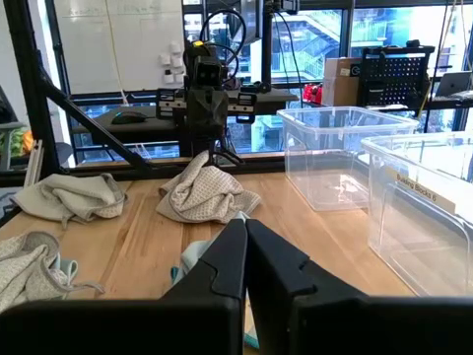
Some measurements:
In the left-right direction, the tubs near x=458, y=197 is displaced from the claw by 18.8 centimeters right.
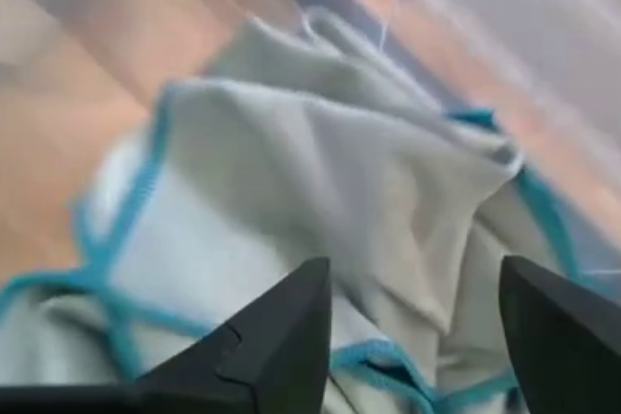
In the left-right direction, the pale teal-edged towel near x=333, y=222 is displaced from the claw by 2.2 centimeters left.
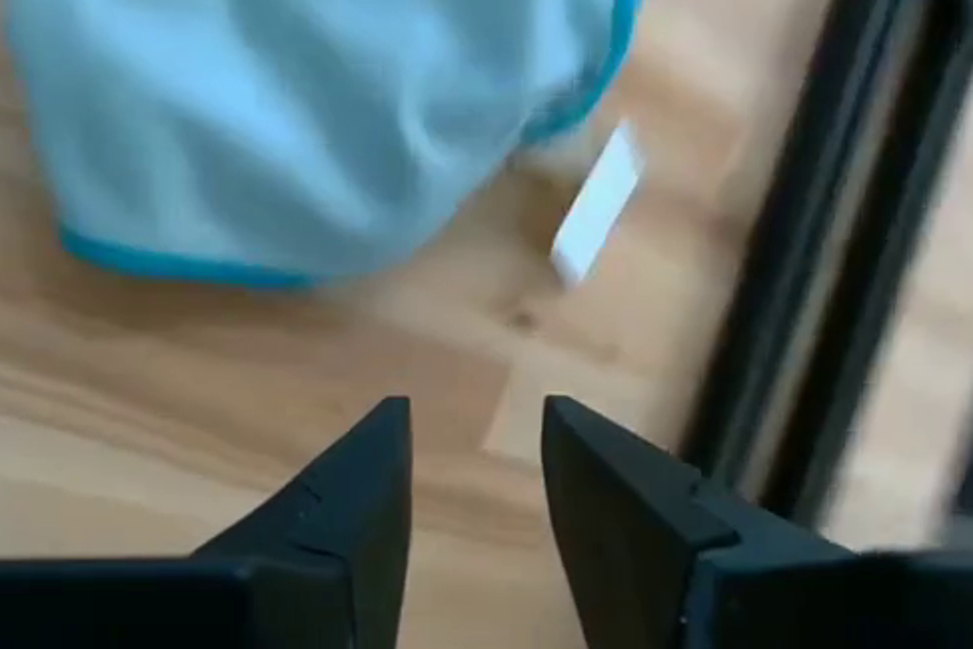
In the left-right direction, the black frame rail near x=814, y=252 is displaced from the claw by 15.3 centimeters right.
